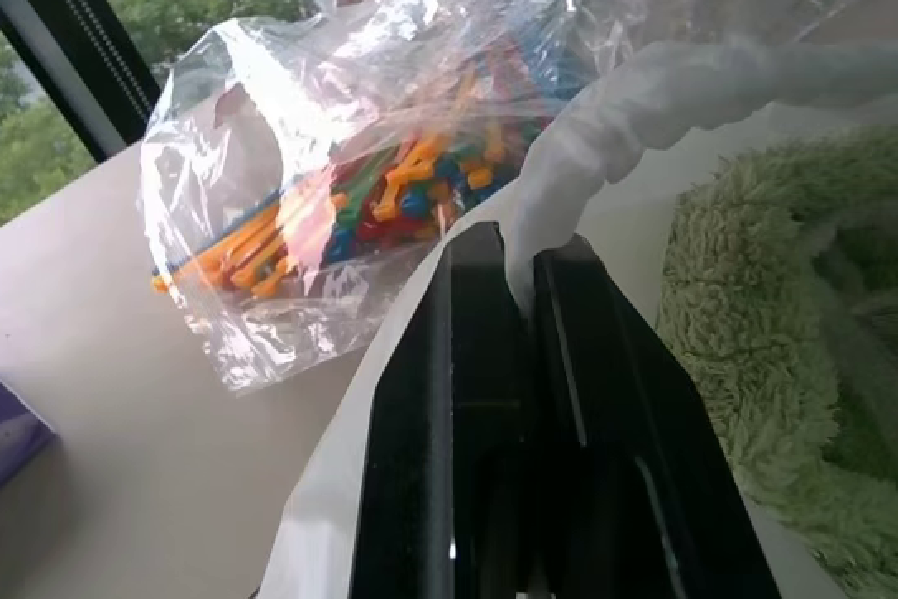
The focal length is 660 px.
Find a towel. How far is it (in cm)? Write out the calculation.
Location: (812, 305)
Opposite edges: (816, 141), (816, 558)
Size in the image = 558 − 141 = 417 px
Real size ≈ 6.2 cm
Distance from the camera = focal length × real size / size in the image = 660 × 6.2 / 417 = 9.8 cm
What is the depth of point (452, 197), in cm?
28.8
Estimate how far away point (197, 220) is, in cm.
31.7
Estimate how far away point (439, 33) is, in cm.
38.4
